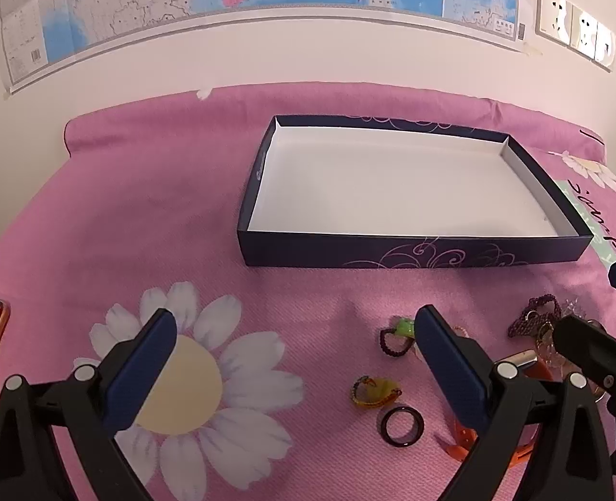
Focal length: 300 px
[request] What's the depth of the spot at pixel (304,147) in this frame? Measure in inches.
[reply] 12 in
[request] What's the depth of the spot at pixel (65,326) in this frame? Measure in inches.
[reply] 6 in
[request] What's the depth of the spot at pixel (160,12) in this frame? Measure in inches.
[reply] 10 in
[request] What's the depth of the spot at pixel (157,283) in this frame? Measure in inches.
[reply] 7 in
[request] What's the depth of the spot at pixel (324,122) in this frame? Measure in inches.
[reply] 12 in
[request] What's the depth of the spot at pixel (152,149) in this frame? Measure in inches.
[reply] 13 in
